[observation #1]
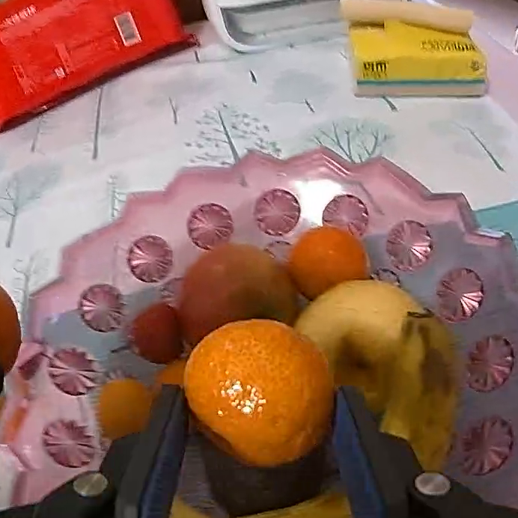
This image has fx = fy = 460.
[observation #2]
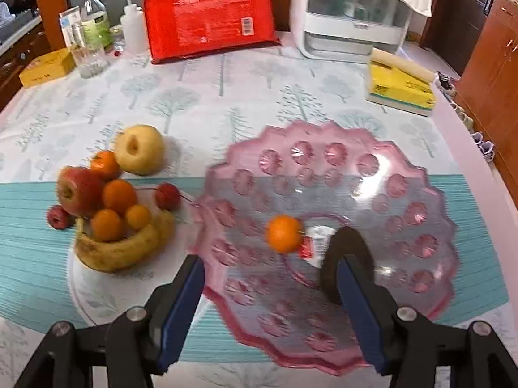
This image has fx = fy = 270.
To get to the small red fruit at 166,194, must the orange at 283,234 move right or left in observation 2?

Left

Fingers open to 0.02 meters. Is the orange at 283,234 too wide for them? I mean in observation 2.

Yes

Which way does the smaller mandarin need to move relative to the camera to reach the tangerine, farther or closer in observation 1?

Closer

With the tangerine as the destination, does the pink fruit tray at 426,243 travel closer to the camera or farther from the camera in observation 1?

Closer

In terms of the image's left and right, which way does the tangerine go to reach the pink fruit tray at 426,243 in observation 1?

Right

